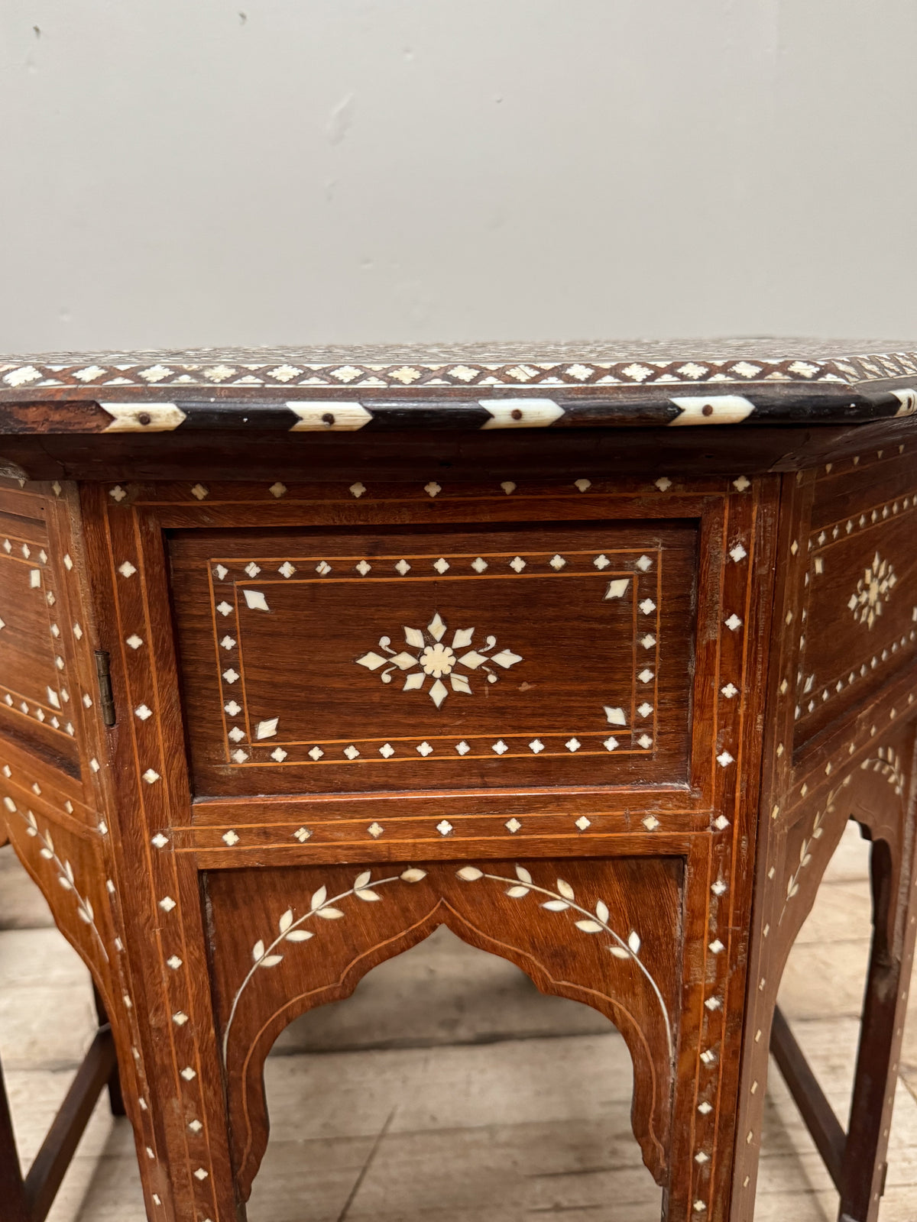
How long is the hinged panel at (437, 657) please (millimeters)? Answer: 165 millimeters
